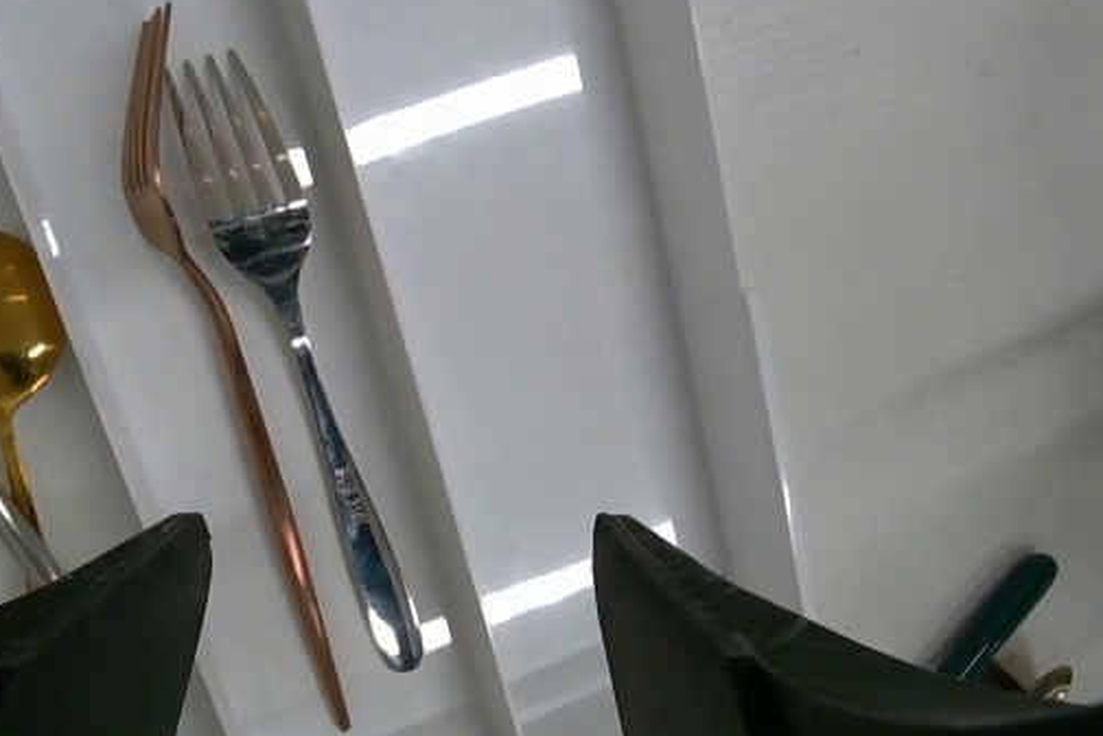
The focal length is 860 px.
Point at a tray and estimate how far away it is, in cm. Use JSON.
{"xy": [537, 338], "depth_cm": 27.4}
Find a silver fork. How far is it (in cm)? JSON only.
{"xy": [259, 217], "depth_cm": 23.0}
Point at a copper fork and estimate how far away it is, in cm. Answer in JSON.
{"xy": [143, 176], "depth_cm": 22.0}
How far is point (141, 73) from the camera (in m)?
0.22
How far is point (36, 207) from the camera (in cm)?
22.0
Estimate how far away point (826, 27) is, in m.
0.29
